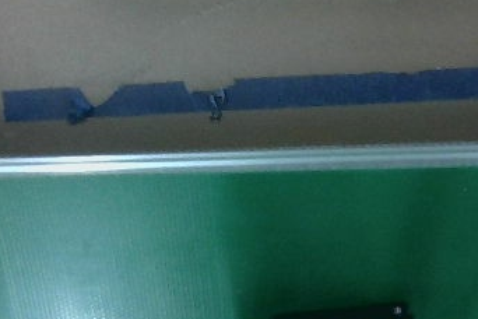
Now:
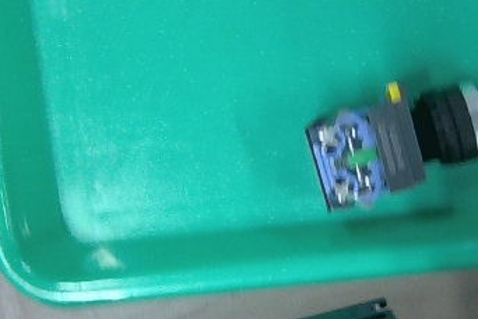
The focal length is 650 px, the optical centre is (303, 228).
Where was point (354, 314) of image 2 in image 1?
moved
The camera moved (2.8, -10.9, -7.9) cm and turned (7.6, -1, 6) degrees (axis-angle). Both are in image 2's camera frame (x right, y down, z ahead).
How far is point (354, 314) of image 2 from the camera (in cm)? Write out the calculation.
In image 1: it moved, so can't triangulate
Depth ≈ 18.0 cm
